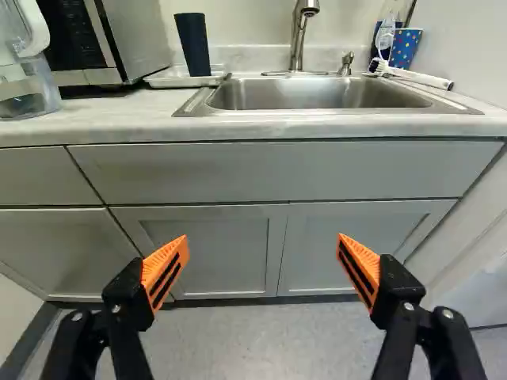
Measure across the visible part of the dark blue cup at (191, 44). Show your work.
Real size ≈ 7.7 cm
Edge pixels: (181, 45), (206, 43)
Size in pixels = √((206 − 181)² + (45 − 43)²) = 25 px
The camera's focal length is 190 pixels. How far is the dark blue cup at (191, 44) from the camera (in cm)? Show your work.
Distance from the camera = focal length × real size / size in pixels = 190 × 7.7 / 25 = 58.5 cm
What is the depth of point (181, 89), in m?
0.557
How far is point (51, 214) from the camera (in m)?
0.472
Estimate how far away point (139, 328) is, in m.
0.113
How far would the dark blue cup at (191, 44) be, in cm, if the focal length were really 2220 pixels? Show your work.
Distance from the camera = focal length × real size / size in pixels = 2220 × 7.7 / 25 = 683.8 cm
